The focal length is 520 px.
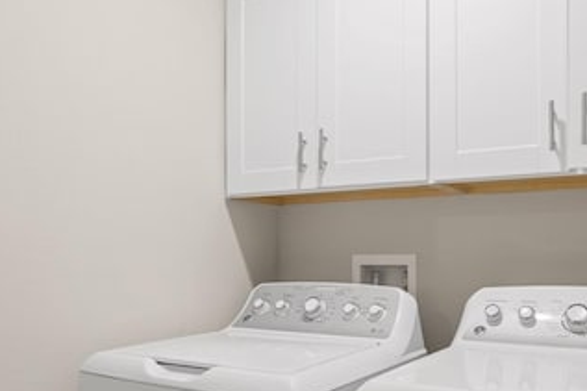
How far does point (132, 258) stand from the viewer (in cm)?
167

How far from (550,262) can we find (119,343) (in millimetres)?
1385

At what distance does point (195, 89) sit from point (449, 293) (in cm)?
114

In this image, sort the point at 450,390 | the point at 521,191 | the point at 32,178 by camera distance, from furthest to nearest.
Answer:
1. the point at 521,191
2. the point at 32,178
3. the point at 450,390

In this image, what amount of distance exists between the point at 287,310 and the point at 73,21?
102 cm

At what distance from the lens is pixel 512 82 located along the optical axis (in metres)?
1.43

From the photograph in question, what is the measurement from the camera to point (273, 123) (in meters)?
1.91

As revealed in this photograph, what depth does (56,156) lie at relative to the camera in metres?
1.52

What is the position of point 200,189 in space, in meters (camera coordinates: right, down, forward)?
(-0.31, -0.01, 1.92)

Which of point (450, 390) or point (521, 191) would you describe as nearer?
point (450, 390)

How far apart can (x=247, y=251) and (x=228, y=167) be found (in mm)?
338

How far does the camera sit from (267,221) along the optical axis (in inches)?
88.1

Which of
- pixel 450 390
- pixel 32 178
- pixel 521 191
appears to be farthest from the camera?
pixel 521 191

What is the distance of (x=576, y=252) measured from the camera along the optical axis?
5.17 feet

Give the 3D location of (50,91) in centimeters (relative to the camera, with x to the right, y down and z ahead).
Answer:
(-61, -25, 153)

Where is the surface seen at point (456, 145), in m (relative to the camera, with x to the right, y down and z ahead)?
(0.48, -0.14, 1.51)

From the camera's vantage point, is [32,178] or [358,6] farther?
[358,6]

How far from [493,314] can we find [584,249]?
1.51 ft

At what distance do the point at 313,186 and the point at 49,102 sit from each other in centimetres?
76

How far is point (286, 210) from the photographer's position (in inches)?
90.2

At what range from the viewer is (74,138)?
5.13 ft

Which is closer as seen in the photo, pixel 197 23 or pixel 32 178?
pixel 32 178

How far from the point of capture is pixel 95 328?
1541 millimetres
